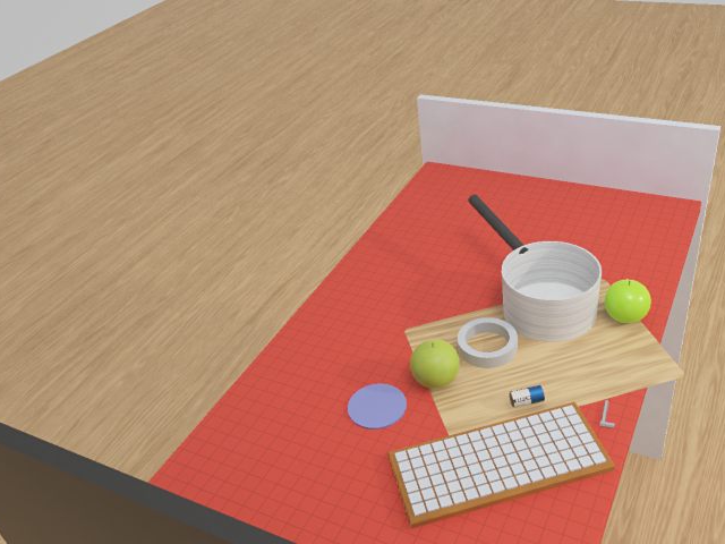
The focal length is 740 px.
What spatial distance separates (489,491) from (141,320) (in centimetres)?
211.5

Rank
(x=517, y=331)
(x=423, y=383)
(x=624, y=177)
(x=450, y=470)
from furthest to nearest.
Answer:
(x=624, y=177)
(x=517, y=331)
(x=423, y=383)
(x=450, y=470)

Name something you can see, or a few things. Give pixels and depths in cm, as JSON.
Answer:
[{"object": "battery", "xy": [527, 396], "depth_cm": 114.2}, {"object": "pot", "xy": [546, 280], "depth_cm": 138.4}, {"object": "coaster", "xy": [376, 406], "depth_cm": 119.4}]

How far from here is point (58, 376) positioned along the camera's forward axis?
8.754 ft

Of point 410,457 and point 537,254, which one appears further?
point 537,254

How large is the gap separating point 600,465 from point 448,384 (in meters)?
0.271

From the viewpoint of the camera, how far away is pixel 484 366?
1.232 meters

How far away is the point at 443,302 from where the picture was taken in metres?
1.387

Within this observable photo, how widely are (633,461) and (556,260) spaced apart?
0.981 metres

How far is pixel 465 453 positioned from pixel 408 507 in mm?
118

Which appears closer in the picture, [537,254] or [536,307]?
[536,307]

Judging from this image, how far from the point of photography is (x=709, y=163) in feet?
4.881

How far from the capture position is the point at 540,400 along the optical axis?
1.147m

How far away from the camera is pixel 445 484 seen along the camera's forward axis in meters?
1.043

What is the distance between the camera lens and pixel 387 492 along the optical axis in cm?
106.3

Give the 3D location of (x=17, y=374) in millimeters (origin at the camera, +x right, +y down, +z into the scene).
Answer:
(-1232, 367, 2707)

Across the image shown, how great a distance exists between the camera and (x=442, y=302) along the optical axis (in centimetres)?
138.8

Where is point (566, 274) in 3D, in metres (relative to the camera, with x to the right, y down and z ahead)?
(0.380, 0.005, 1.360)
